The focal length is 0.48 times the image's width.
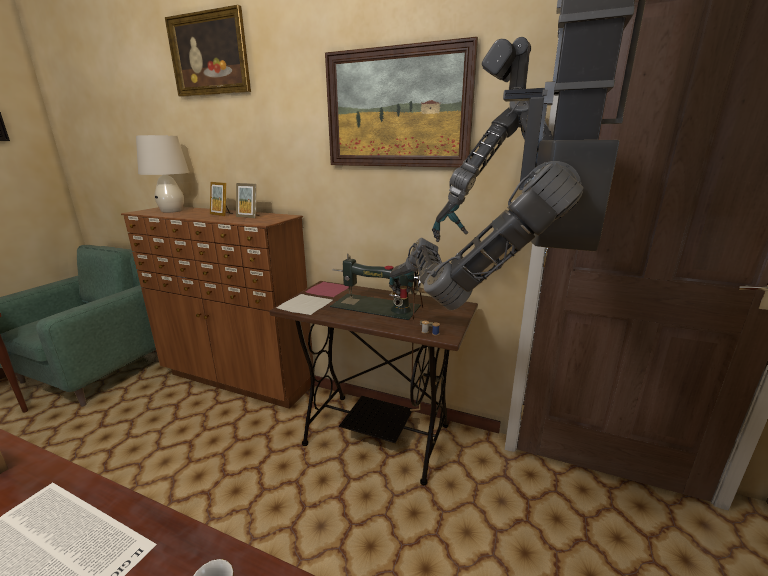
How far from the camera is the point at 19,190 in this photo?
2.592 metres

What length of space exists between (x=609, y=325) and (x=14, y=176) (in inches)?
144.58

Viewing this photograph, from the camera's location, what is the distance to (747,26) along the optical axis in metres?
1.184

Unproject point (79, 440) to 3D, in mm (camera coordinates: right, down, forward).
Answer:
(-1655, 829, 2075)

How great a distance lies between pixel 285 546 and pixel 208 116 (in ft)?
7.189

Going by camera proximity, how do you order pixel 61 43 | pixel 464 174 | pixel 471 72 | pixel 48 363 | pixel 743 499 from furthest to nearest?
1. pixel 61 43
2. pixel 48 363
3. pixel 743 499
4. pixel 471 72
5. pixel 464 174

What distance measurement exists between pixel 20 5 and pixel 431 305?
3233 millimetres

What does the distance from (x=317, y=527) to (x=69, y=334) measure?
1.774 m

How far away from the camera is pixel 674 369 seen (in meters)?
1.577

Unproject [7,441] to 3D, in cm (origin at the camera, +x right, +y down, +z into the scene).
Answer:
(-100.6, 41.0, 102.0)

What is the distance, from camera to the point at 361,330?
5.342 ft

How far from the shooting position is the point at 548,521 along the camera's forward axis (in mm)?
1617

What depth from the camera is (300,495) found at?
5.718 feet

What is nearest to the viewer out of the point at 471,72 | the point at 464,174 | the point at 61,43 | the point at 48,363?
the point at 464,174

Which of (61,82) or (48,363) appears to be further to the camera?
(61,82)

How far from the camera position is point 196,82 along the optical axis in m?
2.113

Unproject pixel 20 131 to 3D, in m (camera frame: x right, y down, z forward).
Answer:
(-2.434, -1.048, 2.557)

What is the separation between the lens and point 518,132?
1600 mm

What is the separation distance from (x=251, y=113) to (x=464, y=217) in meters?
1.276

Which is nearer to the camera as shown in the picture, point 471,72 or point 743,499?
point 471,72

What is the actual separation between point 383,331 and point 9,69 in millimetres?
3023

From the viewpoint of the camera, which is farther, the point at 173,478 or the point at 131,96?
the point at 131,96

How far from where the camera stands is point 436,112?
5.539 ft
